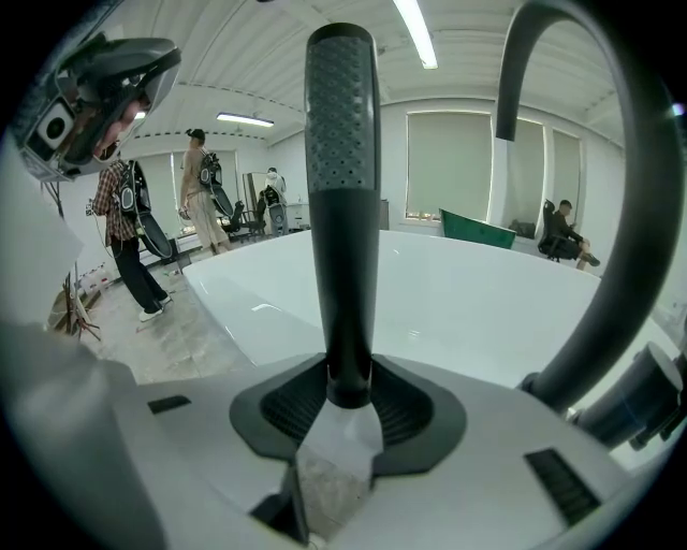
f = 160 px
Q: The spot at pixel column 483, row 188: more than 1.7 m from the lens or not?
A: yes
Q: Which one is less deep in the scene, the spot at pixel column 472, row 168 or the spot at pixel column 302, row 175?
A: From the camera's viewpoint, the closer of the spot at pixel column 472, row 168 and the spot at pixel column 302, row 175 is the spot at pixel column 472, row 168.
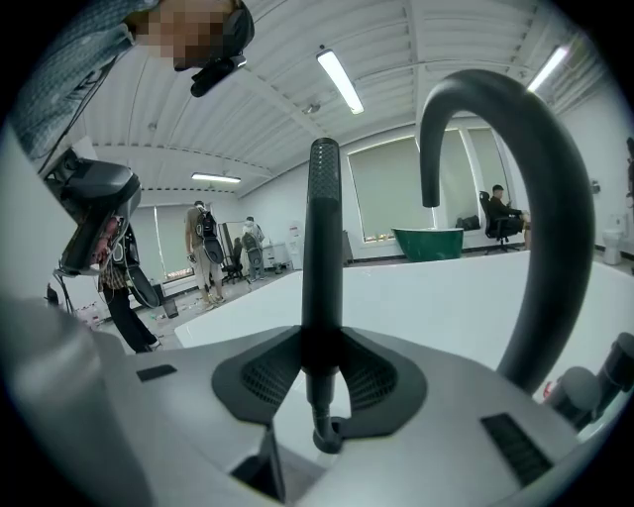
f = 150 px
Q: The spot at pixel column 294, row 212: more than 8 m from the lens or not?
A: no
Q: Which one is less deep in the scene, the spot at pixel column 295, row 147 or the dark green tub @ column 430, row 244?
A: From the camera's viewpoint, the closer of the spot at pixel column 295, row 147 and the dark green tub @ column 430, row 244 is the dark green tub @ column 430, row 244.
